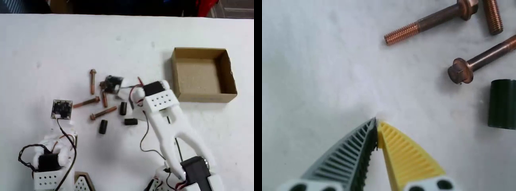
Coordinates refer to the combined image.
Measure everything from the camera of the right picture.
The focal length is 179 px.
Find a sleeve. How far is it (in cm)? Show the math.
Pixel: (501, 103)
Endpoints: (501, 79), (501, 128)
Size in pixels = 128 − 79 = 49 px
Actual size ≈ 3.3 cm
Depth = focal length × actual size ÷ size in pixels = 179 × 3.3 ÷ 49 = 12.1 cm
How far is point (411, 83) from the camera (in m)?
0.14
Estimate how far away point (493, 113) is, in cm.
12.3
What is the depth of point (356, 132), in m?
0.11
